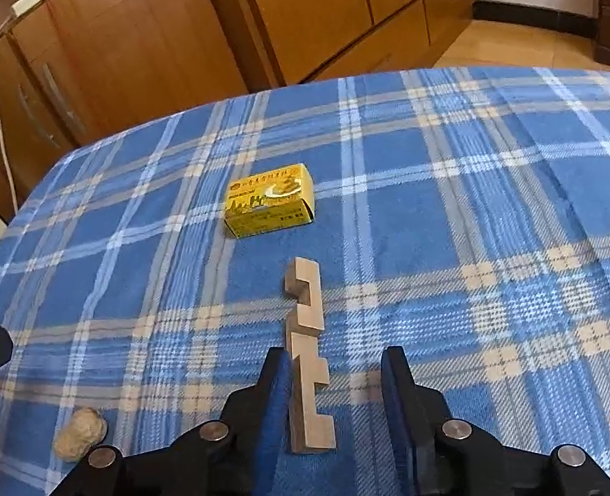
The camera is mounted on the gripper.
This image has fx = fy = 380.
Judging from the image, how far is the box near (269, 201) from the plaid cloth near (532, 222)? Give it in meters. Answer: 0.119 metres or so.
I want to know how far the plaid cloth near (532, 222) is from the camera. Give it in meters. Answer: Estimated at 0.143 metres.
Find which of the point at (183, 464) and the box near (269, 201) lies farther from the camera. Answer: Probably the box near (269, 201).
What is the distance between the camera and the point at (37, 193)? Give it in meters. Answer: Estimated at 0.329 metres.
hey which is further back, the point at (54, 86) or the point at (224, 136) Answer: The point at (54, 86) sits farther back.
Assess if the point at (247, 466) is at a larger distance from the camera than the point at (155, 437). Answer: no
